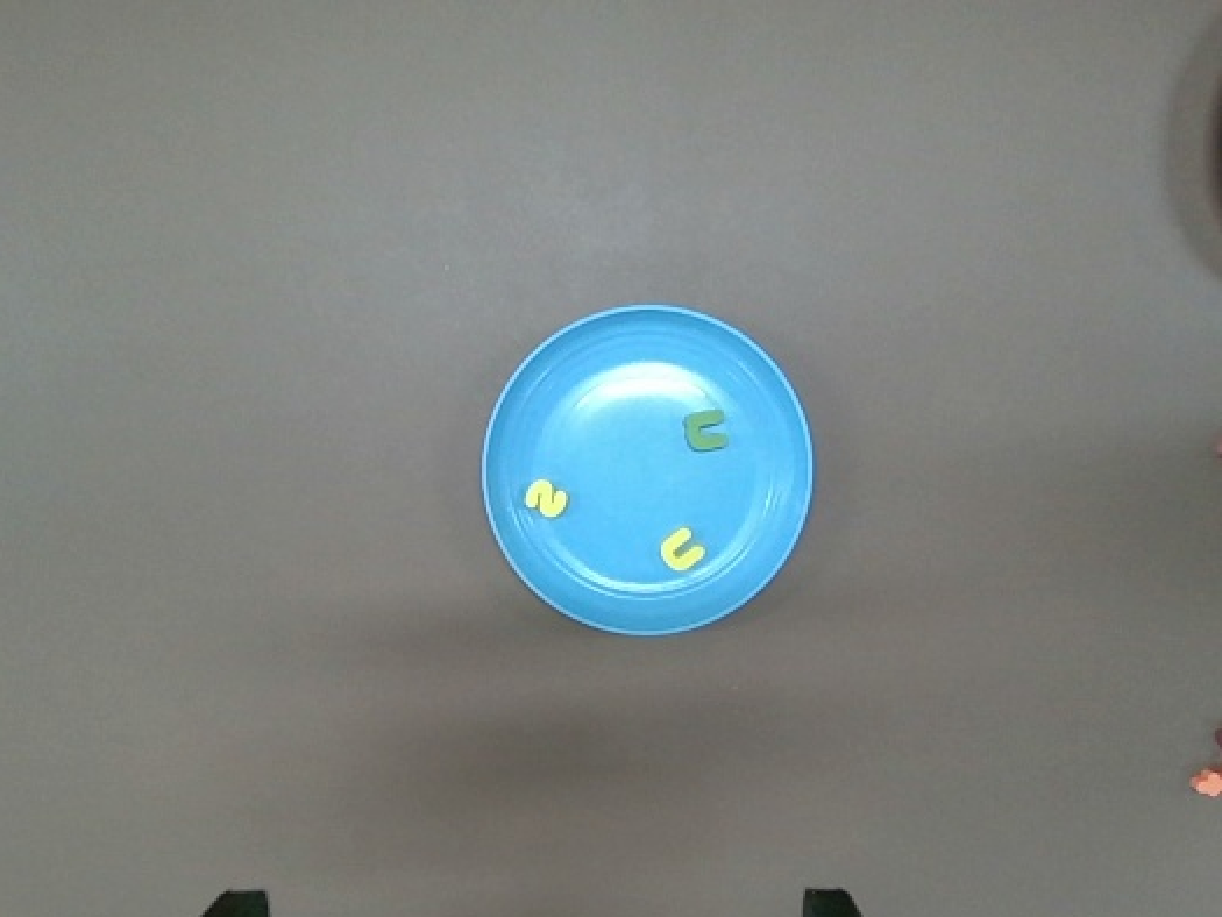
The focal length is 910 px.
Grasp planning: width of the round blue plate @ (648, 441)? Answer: 197 mm
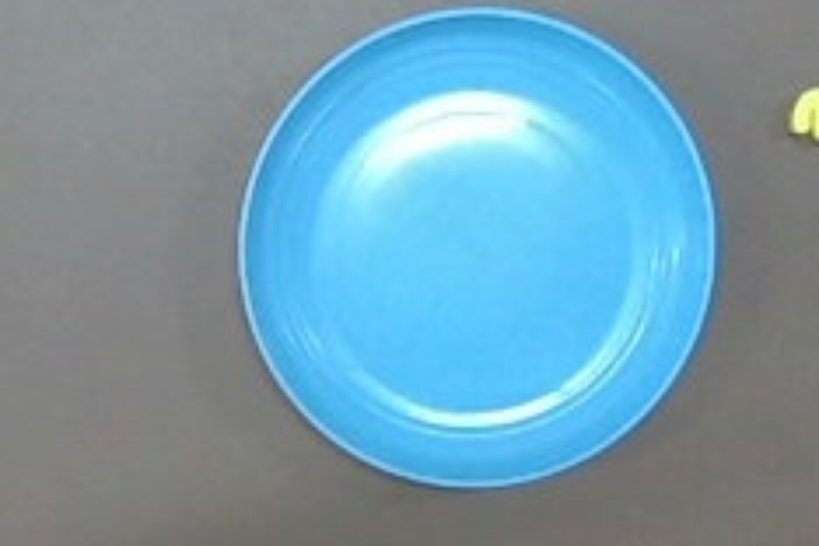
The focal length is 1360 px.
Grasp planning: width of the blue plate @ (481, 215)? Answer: 199 mm
